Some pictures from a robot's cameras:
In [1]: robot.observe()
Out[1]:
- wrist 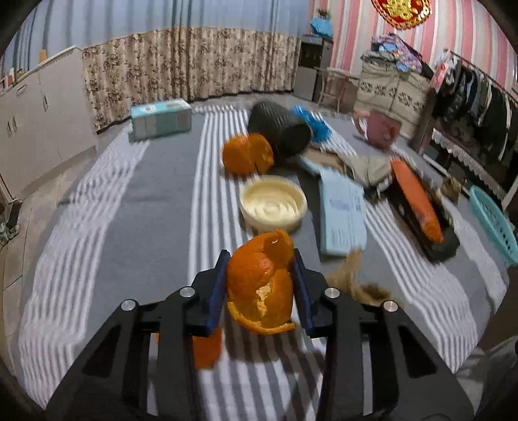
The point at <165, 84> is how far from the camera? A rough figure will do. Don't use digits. one hundred seventy-one centimetres
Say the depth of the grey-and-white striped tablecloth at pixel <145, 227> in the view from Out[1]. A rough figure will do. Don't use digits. sixteen centimetres
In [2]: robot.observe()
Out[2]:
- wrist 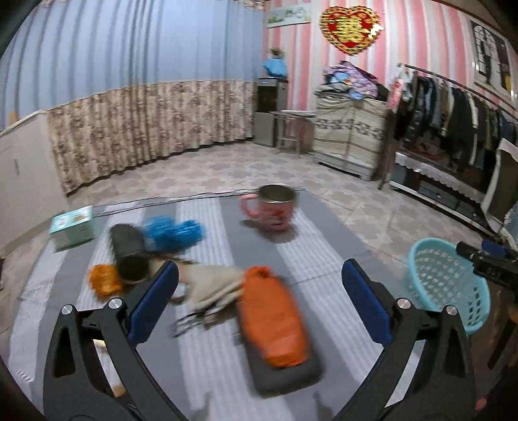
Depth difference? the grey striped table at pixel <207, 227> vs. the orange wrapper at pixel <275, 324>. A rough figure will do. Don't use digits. twenty centimetres
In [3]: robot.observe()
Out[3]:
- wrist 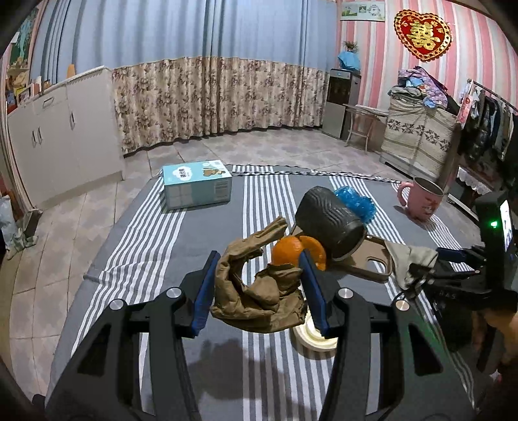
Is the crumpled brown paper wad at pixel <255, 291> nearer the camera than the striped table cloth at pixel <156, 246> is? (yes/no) yes
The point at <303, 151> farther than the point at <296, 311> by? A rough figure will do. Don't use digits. one hundred ninety-one centimetres
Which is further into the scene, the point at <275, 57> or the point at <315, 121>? the point at <315, 121>
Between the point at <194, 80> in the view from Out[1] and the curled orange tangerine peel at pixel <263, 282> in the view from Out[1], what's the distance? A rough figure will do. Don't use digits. two hundred forty-eight centimetres
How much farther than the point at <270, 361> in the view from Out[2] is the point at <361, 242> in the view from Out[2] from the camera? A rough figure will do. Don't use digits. twenty centimetres
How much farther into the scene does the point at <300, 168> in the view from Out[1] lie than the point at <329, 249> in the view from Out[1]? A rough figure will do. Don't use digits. eleven centimetres
